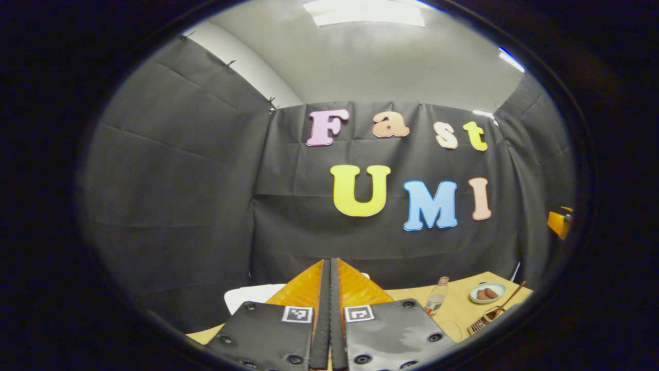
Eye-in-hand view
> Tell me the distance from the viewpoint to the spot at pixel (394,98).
2584 millimeters.
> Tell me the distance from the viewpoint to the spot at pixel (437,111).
993 millimeters.
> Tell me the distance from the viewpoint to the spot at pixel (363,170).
946 millimeters.
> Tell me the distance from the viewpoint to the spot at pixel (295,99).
2932 millimeters.
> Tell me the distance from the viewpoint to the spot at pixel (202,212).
660 millimeters.
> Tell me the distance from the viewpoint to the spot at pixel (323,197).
944 millimeters.
